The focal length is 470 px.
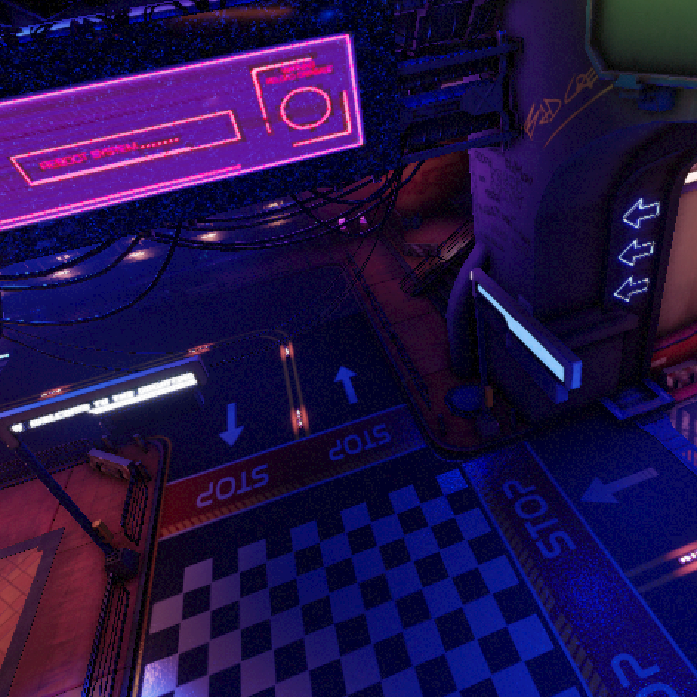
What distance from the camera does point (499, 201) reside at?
15583mm

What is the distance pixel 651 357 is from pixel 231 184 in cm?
1665

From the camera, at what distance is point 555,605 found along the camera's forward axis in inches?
519

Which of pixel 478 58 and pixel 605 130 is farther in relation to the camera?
pixel 478 58

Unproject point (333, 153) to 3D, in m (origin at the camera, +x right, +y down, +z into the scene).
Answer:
(-0.32, -4.98, 11.87)

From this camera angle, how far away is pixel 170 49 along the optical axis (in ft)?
30.8

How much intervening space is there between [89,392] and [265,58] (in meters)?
9.49

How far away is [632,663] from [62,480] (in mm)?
21877

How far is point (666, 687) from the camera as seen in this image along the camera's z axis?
11.2 metres

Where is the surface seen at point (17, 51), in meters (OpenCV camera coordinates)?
(-5.92, -5.40, 8.94)

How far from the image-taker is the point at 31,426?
1364 centimetres

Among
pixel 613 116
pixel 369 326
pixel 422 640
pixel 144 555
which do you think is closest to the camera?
pixel 613 116

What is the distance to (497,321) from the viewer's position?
1740 cm

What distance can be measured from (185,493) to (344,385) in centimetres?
800

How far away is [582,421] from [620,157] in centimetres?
1015

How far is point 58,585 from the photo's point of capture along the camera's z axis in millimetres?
17685

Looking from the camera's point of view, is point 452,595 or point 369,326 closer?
point 452,595

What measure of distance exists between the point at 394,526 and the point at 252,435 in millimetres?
8117

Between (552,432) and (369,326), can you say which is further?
(369,326)

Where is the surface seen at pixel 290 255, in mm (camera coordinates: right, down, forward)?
(-4234, -7245, 36681)

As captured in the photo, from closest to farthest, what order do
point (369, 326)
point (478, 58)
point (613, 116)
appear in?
point (613, 116), point (478, 58), point (369, 326)

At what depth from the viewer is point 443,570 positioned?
14.8 metres

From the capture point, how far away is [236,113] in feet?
34.8
